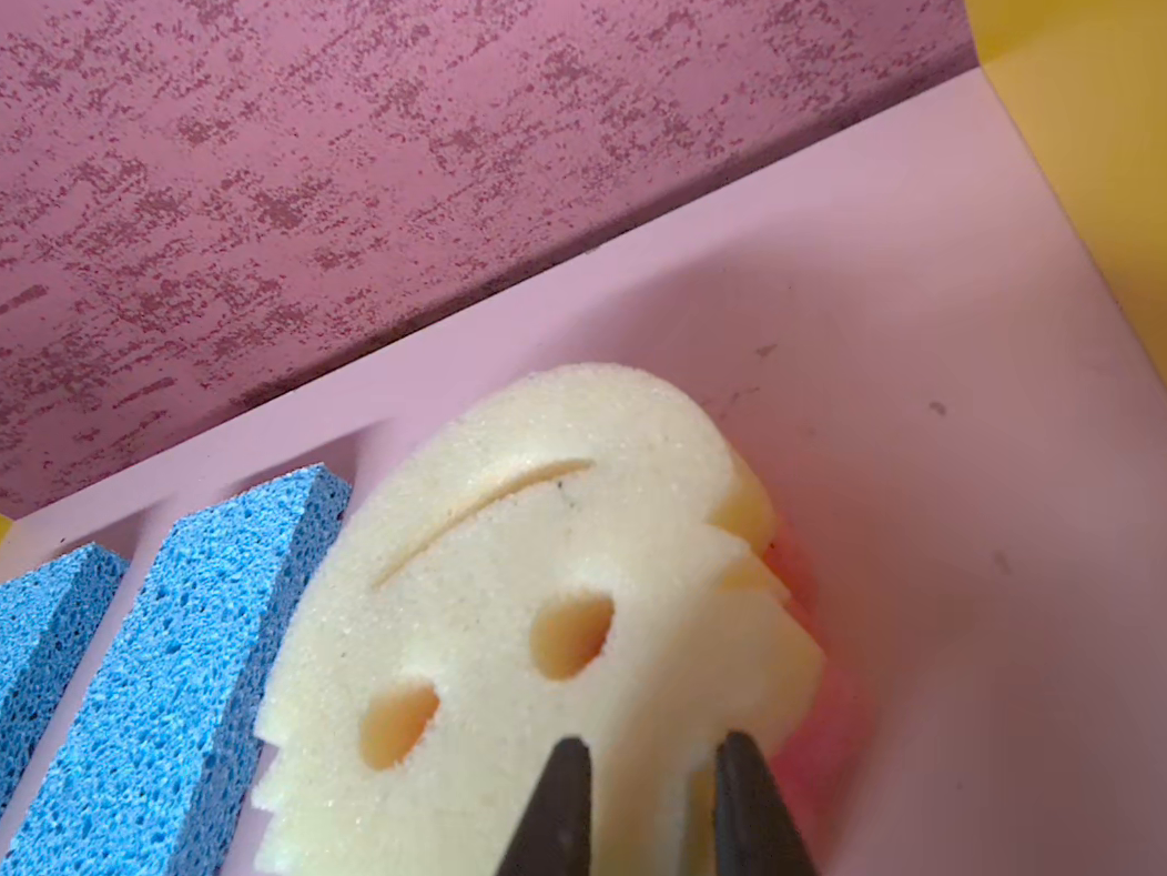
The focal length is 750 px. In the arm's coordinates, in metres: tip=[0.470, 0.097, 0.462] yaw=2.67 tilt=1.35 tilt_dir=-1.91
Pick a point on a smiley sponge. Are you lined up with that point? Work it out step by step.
Smiley sponge: pixel (500, 557)
Where the gripper would land if lowered straight down: (637, 785)
Offset right in the image ≈ -0.027 m
Offset up in the image ≈ 0.040 m
Image right, in the arm's axes = (cos(yaw), sin(yaw)) = (cos(2.67), sin(2.67)) = (-0.891, 0.454)
Image up, in the arm's axes = (-sin(yaw), cos(yaw)) = (-0.454, -0.891)
Move = offset right × image right + offset up × image up = -0.027 × (-0.891, 0.454) + 0.040 × (-0.454, -0.891) = (0.006, -0.048) m
Goal = tip + move = (0.470, 0.097) + (0.006, -0.048) = (0.476, 0.049) m
Length of the move = √(0.006² + (-0.048)²) = 0.048 m
Lined up (within 0.02 m)? 0.048 ≥ 0.02, so no
